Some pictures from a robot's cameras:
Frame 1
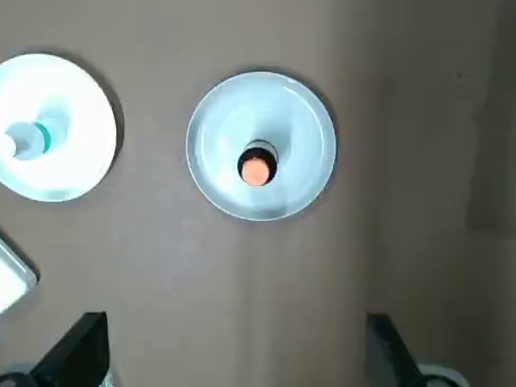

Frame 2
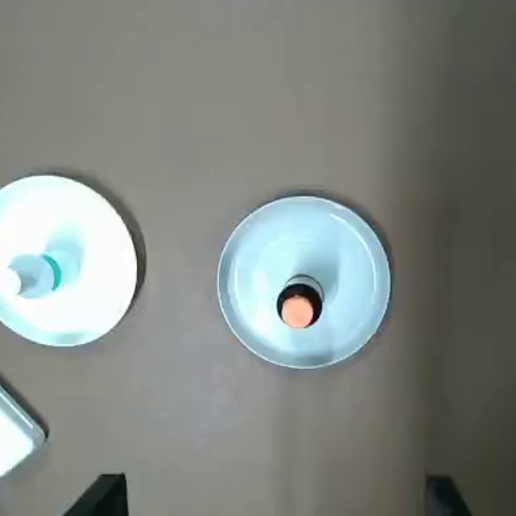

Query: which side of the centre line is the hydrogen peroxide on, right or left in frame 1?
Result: left
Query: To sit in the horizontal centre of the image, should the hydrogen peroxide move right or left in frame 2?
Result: right
